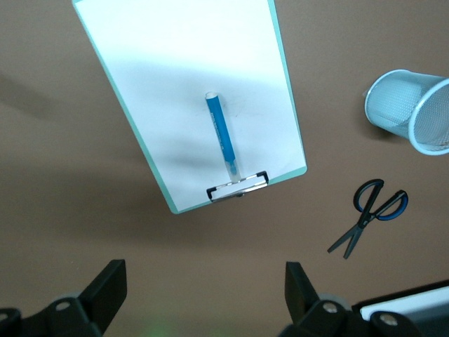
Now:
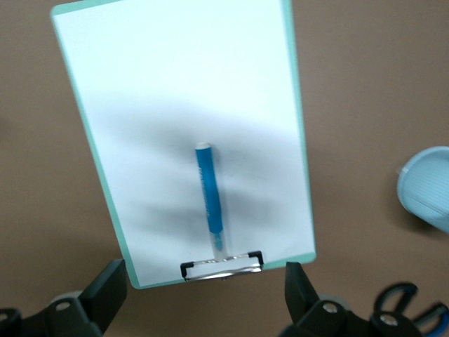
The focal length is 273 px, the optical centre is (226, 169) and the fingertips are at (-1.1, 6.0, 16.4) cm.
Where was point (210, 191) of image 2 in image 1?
[222, 130]
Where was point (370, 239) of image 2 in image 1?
[347, 150]
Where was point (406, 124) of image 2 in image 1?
[368, 55]
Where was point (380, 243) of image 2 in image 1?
[354, 152]
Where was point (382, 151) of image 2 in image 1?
[350, 80]
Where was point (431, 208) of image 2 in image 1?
[390, 120]
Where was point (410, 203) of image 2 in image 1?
[374, 118]
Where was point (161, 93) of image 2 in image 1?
[171, 57]
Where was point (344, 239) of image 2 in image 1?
[327, 152]
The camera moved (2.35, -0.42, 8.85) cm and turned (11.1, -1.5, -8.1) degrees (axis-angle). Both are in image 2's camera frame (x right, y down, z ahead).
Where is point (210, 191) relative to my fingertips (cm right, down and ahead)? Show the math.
Match in image 1: (222, 130)
Lens distortion: small
With the camera's turn undone = (222, 130) rotated by (-11.1, 1.5, 8.1) degrees = (231, 183)
Disparity in x = 231 - 210 = 21 px
Pixels from centre = 231 - 226 = 5 px
Depth = (focal length · move right - pixels from centre · move ahead) / disparity = (273 · 2.35 - 5 · 8.85) / 21 = (641.55 - 44.25) / 21 = 597.3 / 21 = 28.4 cm
Right of the camera = (x - centre x) · depth / focal length = (210 - 226) · 28.4 / 273 = -1.7 cm
Down from the camera = (y - centre y) · depth / focal length = (191 - 169) · 28.4 / 273 = 2.3 cm
Offset = (right, down, depth) - fingertips = (-1.7, 2.3, 28.4) - (-1.1, 6.0, 16.4) = (-0.6, -3.7, 12.0) cm
If I closed now, would that point be between the fingertips? no
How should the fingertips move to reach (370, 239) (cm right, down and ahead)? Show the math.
Match in image 1: (347, 150)
Lens distortion: small
With the camera's turn undone = (347, 150) rotated by (-11.1, 1.5, 8.1) degrees = (355, 221)
Disparity in y = 221 - 239 = -18 px
Pixels from centre = 221 - 169 = 52 px
Depth = (focal length · move down - pixels from centre · move ahead) / disparity = (273 · (-0.42) - 52 · 8.85) / (-18) = (-114.66 - 460.2) / (-18) = -574.86 / (-18) = 31.9 cm
Right of the camera ≈ 17.1 cm
Down from the camera ≈ 8.3 cm
Offset = (right, down, depth) - fingertips = (17.1, 8.3, 31.9) - (-1.1, 6.0, 16.4) = (18.2, 2.3, 15.5) cm
If I closed now, would that point be between the fingertips? no
